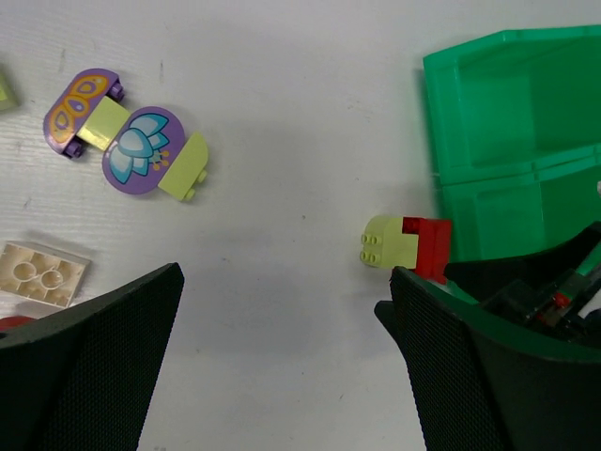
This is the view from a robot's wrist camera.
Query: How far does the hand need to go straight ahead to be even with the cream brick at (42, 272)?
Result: 4.5 centimeters
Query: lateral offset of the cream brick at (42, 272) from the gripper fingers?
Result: left 16.2 centimeters
